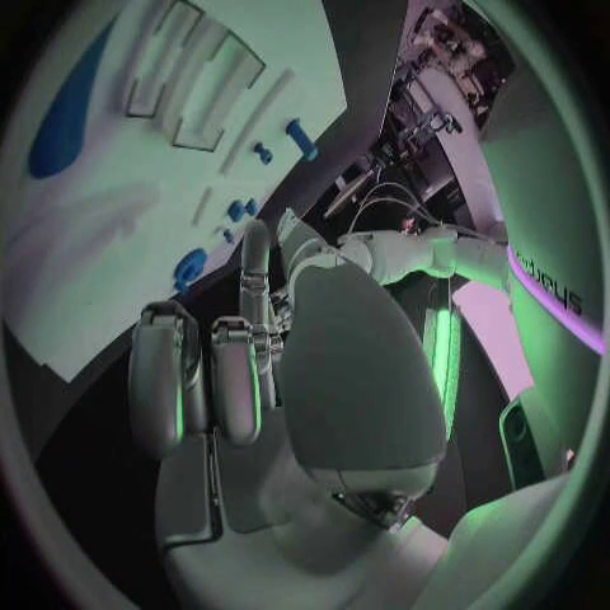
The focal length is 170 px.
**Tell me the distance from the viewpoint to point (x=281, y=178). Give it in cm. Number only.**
27.8

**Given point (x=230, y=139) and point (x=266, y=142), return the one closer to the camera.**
point (x=230, y=139)

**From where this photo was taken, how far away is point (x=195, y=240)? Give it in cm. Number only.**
21.6

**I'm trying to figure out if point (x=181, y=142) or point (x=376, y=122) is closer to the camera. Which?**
point (x=181, y=142)

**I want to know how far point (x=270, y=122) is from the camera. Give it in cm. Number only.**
13.6

